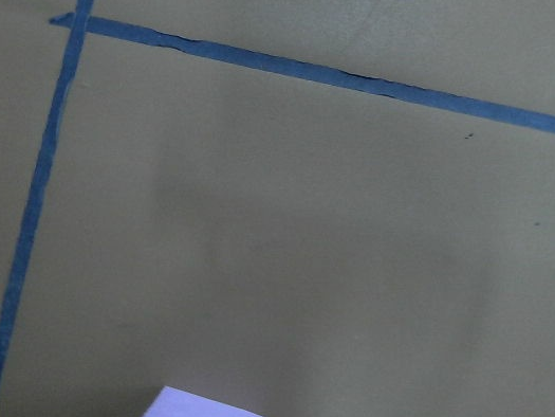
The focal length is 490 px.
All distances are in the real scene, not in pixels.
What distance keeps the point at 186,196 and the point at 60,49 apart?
4.63 inches

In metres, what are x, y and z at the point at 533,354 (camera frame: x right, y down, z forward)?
(0.149, 0.085, 0.285)

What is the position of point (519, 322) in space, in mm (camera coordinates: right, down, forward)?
(141, 66, 286)

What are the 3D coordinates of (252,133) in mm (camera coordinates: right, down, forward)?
(-15, -45, 291)

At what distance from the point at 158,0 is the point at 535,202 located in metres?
0.255

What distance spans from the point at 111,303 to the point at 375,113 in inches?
7.57

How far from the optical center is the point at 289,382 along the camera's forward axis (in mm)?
287

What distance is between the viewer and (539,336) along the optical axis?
28.5cm

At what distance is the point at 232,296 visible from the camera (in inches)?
11.37

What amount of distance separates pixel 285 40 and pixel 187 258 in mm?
143

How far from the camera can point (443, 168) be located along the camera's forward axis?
0.288 metres

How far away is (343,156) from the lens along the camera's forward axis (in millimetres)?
289

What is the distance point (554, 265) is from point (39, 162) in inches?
12.23

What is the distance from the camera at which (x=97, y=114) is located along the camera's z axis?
0.292 metres

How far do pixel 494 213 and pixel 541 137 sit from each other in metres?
0.054

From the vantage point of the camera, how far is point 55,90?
11.54 inches

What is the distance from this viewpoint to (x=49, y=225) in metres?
0.292

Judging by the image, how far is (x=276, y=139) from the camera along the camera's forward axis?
0.952 ft
